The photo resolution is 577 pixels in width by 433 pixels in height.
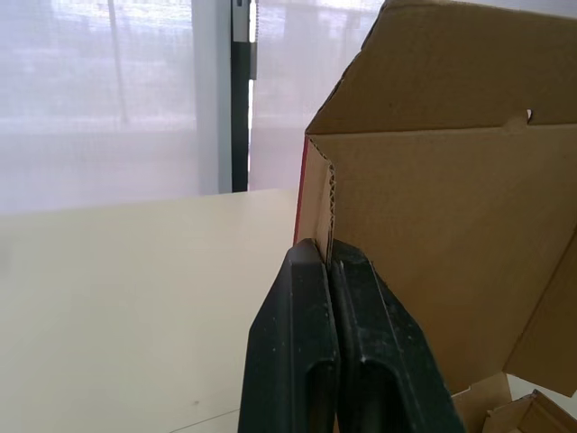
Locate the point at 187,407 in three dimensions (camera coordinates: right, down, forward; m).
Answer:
(-0.074, 0.136, 0.258)

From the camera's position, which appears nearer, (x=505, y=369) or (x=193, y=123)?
(x=505, y=369)

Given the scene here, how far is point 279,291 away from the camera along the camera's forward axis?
0.072m

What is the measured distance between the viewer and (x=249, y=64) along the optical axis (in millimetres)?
761

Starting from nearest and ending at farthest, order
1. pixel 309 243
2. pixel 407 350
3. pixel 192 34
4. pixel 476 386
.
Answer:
1. pixel 407 350
2. pixel 309 243
3. pixel 476 386
4. pixel 192 34

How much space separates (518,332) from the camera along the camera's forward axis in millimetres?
246

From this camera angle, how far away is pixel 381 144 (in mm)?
114

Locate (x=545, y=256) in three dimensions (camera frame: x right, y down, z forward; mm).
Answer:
(155, 23, 217)

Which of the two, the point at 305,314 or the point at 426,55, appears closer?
the point at 305,314

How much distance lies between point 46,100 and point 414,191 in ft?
2.477

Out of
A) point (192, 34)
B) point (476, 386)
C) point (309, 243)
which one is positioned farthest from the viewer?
point (192, 34)

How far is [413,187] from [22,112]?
771mm

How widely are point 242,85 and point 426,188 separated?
0.715 m

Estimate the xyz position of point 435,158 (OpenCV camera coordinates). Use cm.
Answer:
(5.3, -2.2, 13.0)

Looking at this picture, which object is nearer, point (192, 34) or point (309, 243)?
point (309, 243)

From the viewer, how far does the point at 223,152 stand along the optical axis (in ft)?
2.740

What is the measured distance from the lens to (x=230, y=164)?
0.848 m

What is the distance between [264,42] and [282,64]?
62mm

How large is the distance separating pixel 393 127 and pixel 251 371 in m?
0.084

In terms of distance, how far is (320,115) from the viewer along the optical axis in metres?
0.096

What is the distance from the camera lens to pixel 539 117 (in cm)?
14.5

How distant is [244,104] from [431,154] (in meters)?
0.724

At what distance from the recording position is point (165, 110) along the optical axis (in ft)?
2.458
